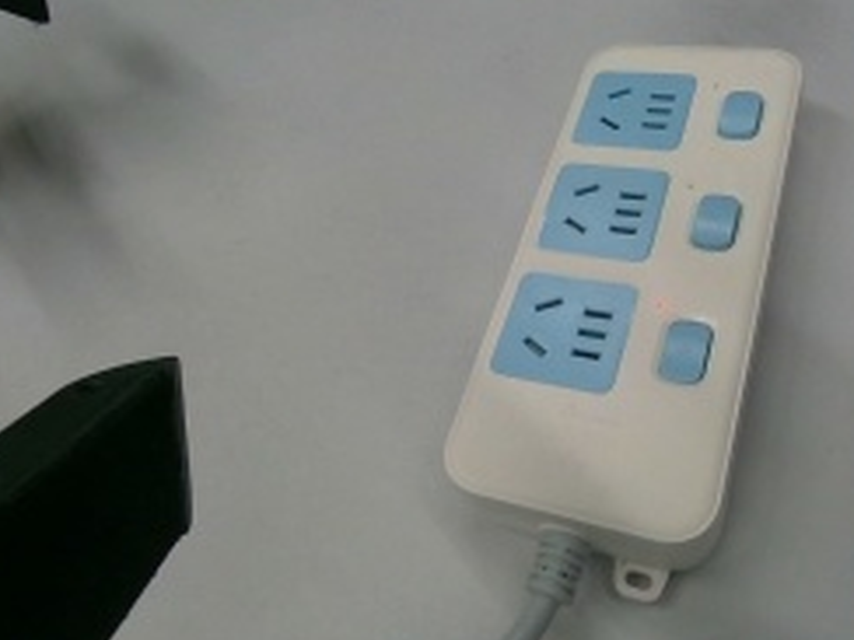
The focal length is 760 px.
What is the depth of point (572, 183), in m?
0.235
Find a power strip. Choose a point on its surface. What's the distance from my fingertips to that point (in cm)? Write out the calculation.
Where the fingertips would meet: at (531, 369), depth ≈ 11.2 cm
Power strip: at (600, 417), depth ≈ 19.3 cm
Ahead = object depth − fingertip depth = 19.3 − 11.2 = 8.1 cm
Right of the fingertips ≈ 2.4 cm
Down from the fingertips ≈ 1.7 cm
Distance = √(ahead² + right² + down²) = √(8.1² + 2.4² + 1.7²) = 8.6 cm
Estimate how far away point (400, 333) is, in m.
0.260
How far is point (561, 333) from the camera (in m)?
0.208
